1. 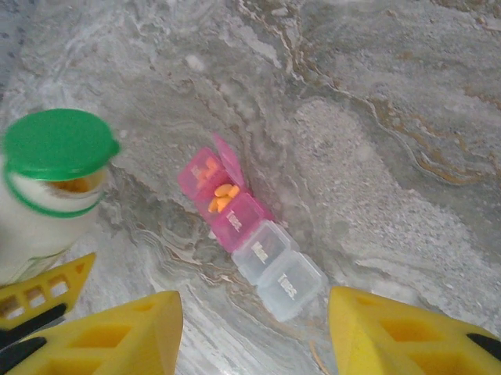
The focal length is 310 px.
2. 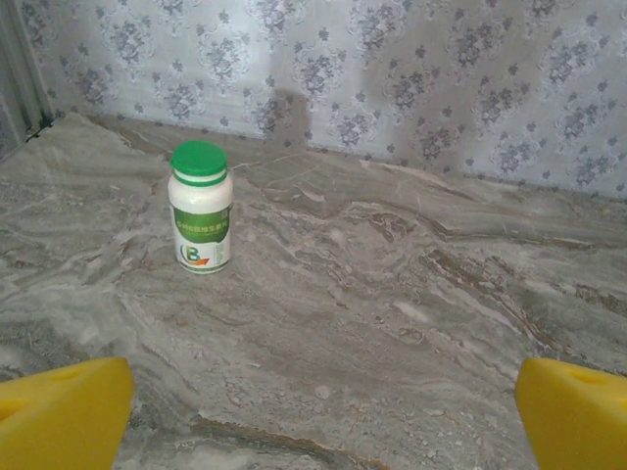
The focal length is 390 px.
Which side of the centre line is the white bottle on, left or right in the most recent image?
left
